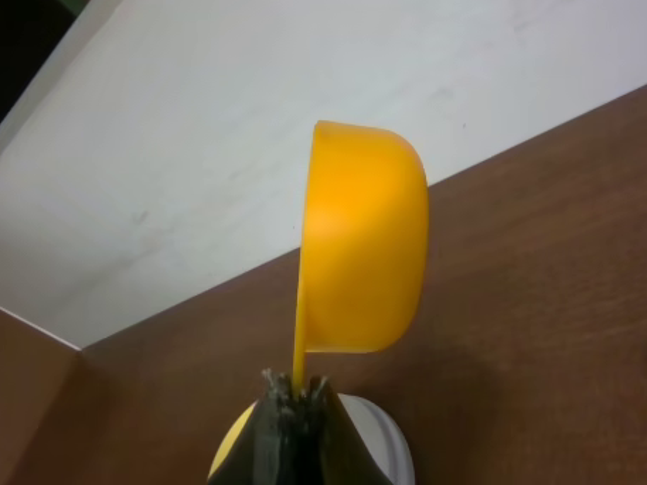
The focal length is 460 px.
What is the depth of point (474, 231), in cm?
45.5
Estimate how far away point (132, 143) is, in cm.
58.7
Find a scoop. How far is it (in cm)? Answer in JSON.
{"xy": [364, 209], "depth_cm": 10.1}
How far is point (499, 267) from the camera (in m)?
0.407
